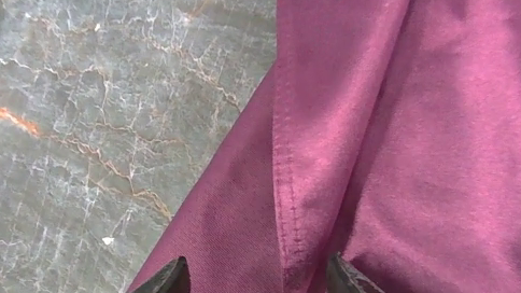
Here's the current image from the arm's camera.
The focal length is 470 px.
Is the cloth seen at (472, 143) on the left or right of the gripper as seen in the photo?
I'm going with right.

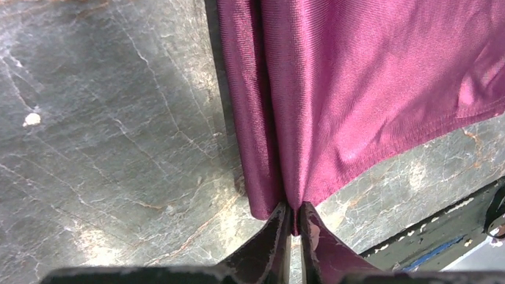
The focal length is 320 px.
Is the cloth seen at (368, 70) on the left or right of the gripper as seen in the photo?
I'm going with right.

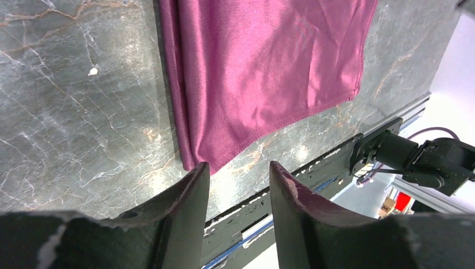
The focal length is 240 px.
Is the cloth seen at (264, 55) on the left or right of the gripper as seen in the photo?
I'm going with right.

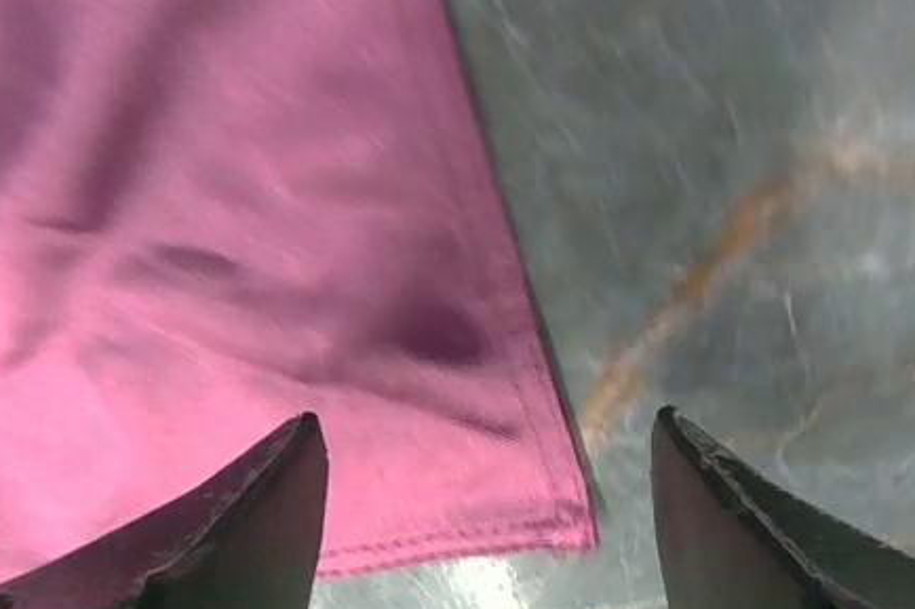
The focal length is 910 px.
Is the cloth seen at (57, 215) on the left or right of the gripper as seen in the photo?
I'm going with left.

